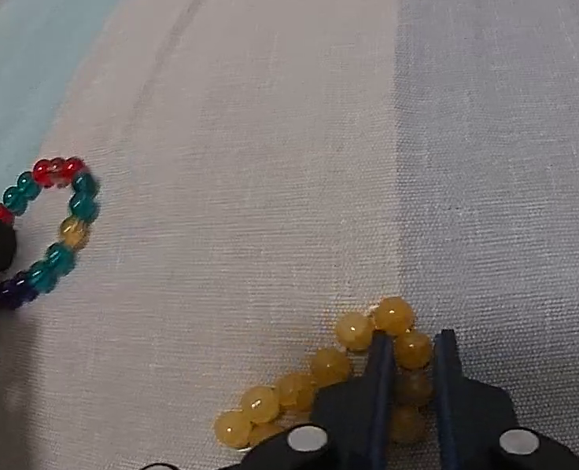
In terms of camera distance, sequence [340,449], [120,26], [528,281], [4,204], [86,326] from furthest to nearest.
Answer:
1. [120,26]
2. [4,204]
3. [86,326]
4. [528,281]
5. [340,449]

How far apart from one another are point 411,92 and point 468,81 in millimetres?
20

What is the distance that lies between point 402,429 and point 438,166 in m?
0.075

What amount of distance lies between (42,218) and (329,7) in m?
0.138

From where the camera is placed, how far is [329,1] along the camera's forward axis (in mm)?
182

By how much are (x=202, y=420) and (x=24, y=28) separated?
25.3 centimetres

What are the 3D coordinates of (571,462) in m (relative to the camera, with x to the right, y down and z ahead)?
(0.043, 0.038, 0.062)

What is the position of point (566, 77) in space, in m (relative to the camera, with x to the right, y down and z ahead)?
(0.092, -0.055, 0.140)

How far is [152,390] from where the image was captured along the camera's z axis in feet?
0.425

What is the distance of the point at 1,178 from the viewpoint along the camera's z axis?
185 mm

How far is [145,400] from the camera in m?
0.129

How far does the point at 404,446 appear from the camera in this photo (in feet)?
0.352

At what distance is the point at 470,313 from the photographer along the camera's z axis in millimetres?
116

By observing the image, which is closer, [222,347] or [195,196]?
[222,347]

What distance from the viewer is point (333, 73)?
0.162 m

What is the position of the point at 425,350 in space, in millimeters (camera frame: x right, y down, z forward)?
(32, 28, 112)

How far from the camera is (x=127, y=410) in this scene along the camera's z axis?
12.9 centimetres

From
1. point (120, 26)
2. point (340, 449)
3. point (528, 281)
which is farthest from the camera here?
point (120, 26)

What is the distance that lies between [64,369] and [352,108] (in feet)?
0.410

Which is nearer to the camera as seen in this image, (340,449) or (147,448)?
(340,449)

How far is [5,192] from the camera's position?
0.171m

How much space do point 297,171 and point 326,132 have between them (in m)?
0.016

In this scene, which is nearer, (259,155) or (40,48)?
(259,155)
